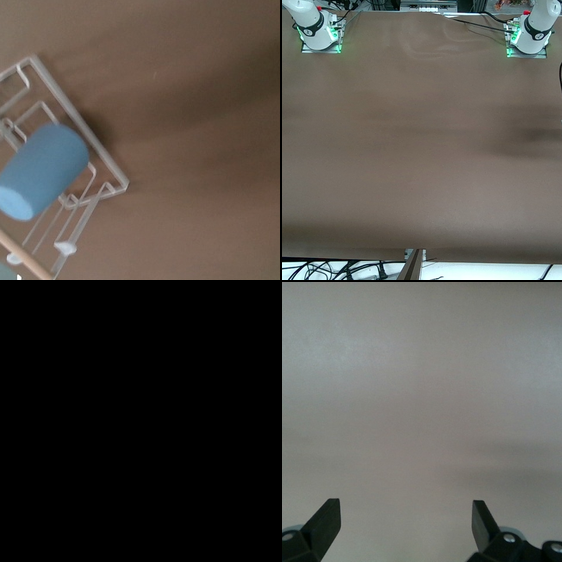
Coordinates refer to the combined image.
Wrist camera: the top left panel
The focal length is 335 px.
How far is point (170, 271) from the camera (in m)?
0.648
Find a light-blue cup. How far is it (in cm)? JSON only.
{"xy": [39, 172], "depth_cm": 37.2}
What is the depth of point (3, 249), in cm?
74.0
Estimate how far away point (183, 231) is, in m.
0.563
